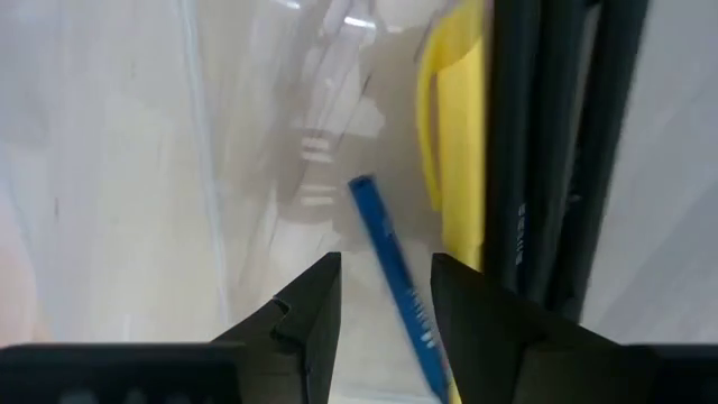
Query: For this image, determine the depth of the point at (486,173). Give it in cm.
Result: Roughly 10 centimeters
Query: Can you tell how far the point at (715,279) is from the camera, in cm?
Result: Roughly 11 centimeters
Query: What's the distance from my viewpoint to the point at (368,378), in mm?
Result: Roughly 139 millimeters
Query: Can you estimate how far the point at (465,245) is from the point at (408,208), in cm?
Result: Roughly 2 centimeters
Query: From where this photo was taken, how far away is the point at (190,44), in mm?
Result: Roughly 110 millimeters
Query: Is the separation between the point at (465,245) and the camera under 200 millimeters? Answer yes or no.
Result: Yes
